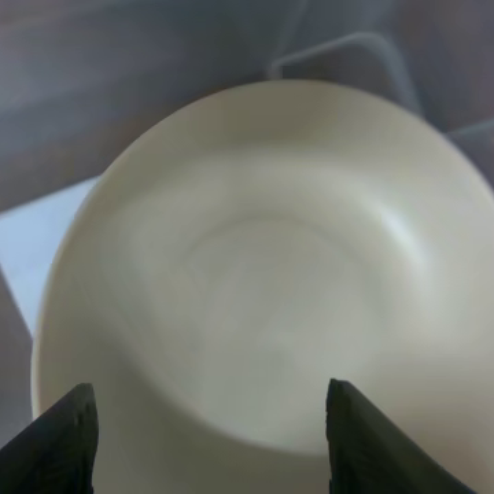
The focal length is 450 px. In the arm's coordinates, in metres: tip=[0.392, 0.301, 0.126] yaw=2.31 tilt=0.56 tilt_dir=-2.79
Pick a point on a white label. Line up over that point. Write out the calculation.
White label: at (28, 254)
Spot straight below the gripper: (142, 335)
Gap right in the image ≈ -0.056 m
Gap up in the image ≈ 0.039 m
Image right, in the arm's axes = (cos(yaw), sin(yaw)) = (cos(2.31), sin(2.31)) = (-0.674, 0.739)
Image up, in the arm's axes = (-sin(yaw), cos(yaw)) = (-0.739, -0.674)
Move = gap right × image right + gap up × image up = -0.056 × (-0.674, 0.739) + 0.039 × (-0.739, -0.674) = (0.009, -0.068) m
Target = tip + move = (0.392, 0.301) + (0.009, -0.068) = (0.401, 0.233) m
Length of the move = √(0.009² + (-0.068)²) = 0.069 m
Lined up to begin with (within 0.02 m)? 0.069 ≥ 0.02, so no
